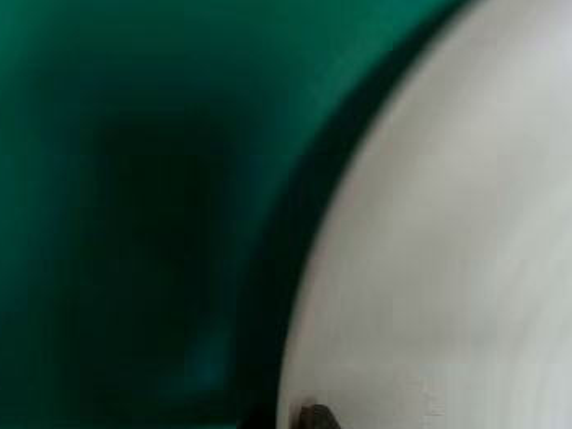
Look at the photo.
In the real scene, point <131, 137> and point <269, 229> are separated by 1.1 in, point to point.
Point <269, 229> sits 3.8 in from the camera.
The z-distance from the camera to point <471, 176> is 3.6 in.
The camera sees point <517, 57> at a depth of 3.5 in.
From the lens, point <131, 137> is about 3.7 in away.
The z-distance from the camera to point <98, 331> is 3.8 in.
